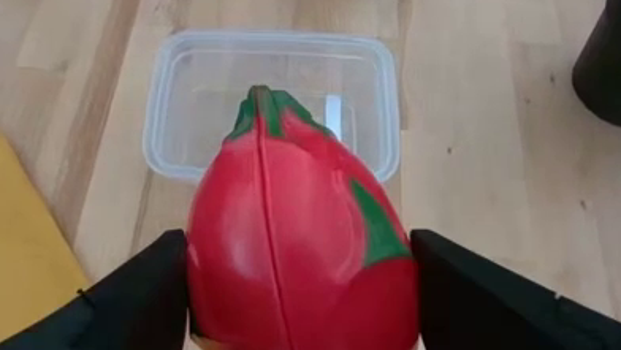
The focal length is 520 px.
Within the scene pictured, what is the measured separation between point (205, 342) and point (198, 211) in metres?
0.024

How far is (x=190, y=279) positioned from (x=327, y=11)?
1.324ft

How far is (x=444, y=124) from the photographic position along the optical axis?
16.51 inches

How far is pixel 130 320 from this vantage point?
0.065 m

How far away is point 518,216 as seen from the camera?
15.40 inches

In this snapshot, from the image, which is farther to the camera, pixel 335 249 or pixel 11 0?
pixel 11 0

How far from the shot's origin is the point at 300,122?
0.102 meters

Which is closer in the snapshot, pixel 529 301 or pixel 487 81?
pixel 529 301

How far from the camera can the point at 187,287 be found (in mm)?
93

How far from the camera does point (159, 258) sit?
0.086 m

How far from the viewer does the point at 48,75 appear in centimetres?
40.8

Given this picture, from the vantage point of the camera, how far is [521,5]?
0.478 meters

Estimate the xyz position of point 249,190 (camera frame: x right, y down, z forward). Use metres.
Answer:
(-0.011, 0.003, 0.091)

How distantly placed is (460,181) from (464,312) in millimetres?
327

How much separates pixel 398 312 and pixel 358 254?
0.014 m

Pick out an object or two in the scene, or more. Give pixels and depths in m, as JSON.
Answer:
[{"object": "fruit", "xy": [271, 98], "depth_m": 0.106}]

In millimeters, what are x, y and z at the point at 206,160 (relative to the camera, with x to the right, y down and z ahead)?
(-80, -11, 387)

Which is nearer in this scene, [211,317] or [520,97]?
[211,317]
